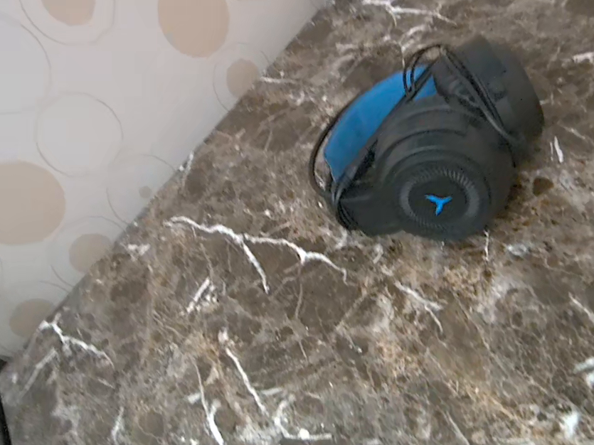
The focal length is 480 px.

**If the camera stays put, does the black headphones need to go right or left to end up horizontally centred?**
Left.

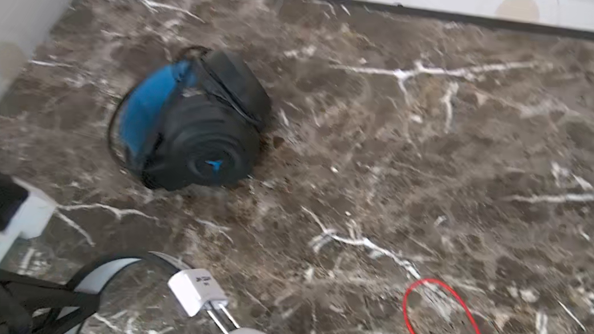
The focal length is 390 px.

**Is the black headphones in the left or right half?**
Left.

